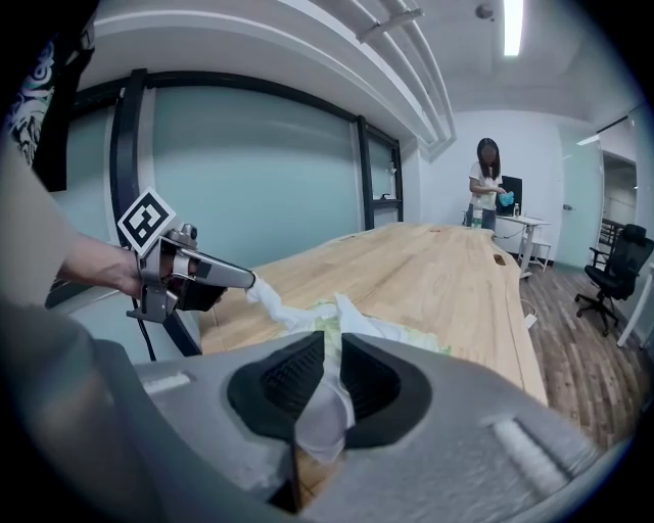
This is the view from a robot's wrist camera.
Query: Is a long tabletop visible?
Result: Yes.
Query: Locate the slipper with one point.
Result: Not in the image.
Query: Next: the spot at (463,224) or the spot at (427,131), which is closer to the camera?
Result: spot at (427,131)
